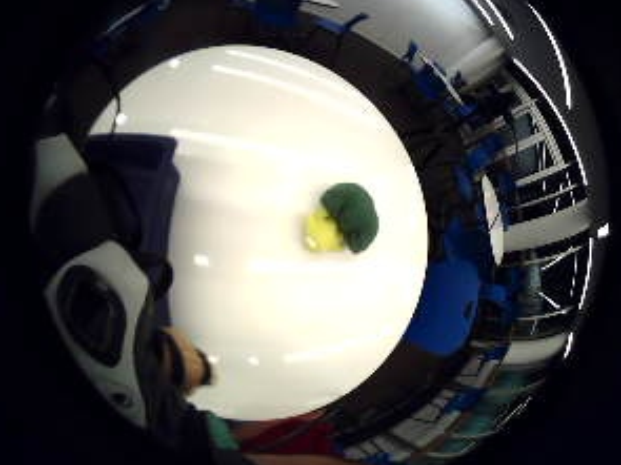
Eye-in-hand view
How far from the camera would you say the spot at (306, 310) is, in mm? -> 299 mm
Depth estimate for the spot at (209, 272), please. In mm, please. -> 242 mm
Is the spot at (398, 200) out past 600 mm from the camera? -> no
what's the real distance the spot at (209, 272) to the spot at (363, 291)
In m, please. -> 0.320 m
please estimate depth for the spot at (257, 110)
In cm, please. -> 28.6 cm
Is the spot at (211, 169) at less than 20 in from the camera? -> yes
